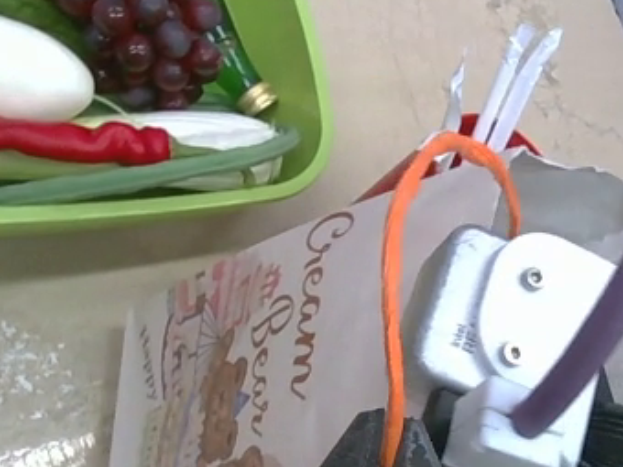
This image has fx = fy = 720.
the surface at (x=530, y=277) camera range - 159 mm
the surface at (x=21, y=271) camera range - 433 mm
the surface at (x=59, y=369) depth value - 419 mm
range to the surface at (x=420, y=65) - 657 mm
